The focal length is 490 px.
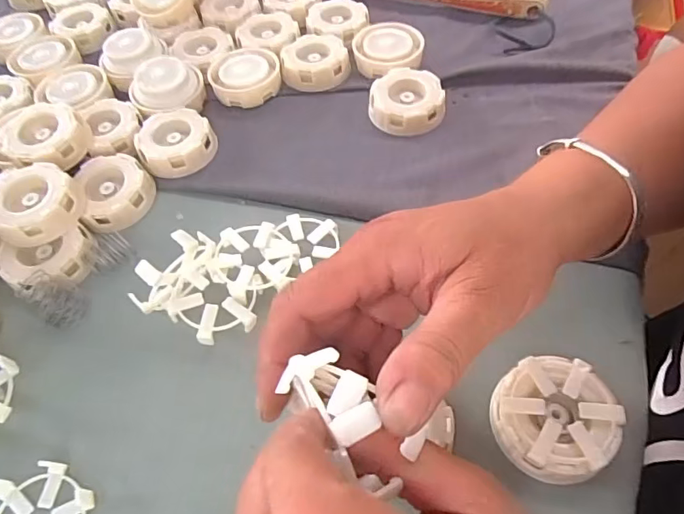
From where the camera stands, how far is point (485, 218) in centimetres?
20.1

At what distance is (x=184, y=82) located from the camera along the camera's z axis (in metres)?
0.409

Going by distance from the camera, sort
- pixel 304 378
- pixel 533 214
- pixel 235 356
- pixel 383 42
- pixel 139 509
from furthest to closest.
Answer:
pixel 383 42
pixel 235 356
pixel 139 509
pixel 533 214
pixel 304 378

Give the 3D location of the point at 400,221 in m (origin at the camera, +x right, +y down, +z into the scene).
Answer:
(0.024, -0.015, 0.202)

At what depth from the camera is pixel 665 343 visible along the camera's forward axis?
0.290 metres

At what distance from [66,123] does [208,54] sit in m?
0.145

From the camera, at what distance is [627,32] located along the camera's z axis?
455 millimetres

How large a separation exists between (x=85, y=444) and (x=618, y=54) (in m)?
0.516

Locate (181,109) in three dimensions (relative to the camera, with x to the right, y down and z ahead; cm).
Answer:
(-13.2, -12.1, 40.3)

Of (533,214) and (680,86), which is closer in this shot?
(533,214)

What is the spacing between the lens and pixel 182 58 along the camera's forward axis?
17.58 inches

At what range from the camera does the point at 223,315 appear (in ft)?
1.006

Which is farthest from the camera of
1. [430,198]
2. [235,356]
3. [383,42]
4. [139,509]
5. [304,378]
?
[383,42]

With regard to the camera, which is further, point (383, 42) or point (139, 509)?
point (383, 42)

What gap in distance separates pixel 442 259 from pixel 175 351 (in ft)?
0.632

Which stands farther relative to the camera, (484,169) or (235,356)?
(484,169)

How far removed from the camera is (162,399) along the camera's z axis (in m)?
0.290

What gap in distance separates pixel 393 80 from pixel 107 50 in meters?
0.252

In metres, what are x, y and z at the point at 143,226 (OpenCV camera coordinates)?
(-0.151, -0.023, 0.370)

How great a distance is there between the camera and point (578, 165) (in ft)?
0.796

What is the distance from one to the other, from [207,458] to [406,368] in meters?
0.164

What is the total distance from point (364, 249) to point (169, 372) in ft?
0.556

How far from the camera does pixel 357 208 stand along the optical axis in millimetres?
366
